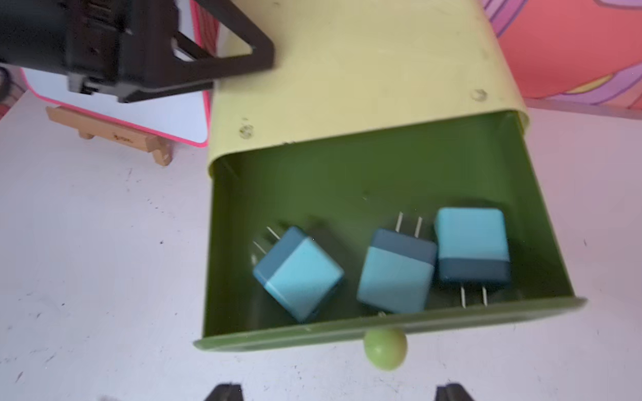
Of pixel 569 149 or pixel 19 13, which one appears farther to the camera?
pixel 569 149

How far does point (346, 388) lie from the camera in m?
0.33

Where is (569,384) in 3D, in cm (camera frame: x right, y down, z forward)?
(23.2, 16.1, 30.1)

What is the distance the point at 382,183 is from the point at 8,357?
18.13 inches

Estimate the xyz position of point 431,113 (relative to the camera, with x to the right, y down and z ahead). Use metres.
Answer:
(0.064, -0.047, 0.194)

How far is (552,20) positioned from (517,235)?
33.8cm

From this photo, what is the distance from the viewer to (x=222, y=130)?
215 millimetres

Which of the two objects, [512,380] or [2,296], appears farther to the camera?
[2,296]

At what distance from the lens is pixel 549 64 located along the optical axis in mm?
444

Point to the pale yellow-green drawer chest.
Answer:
(359, 39)

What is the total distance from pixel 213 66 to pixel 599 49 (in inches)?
18.62

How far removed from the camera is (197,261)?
1.415 feet

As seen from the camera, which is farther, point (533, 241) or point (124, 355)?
point (124, 355)

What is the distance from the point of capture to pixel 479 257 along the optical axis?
0.650 feet

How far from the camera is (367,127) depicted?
0.648ft

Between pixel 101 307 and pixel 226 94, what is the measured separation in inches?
12.94

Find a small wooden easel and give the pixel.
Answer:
[115, 133]

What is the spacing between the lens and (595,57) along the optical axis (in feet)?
1.38

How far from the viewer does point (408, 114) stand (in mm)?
197
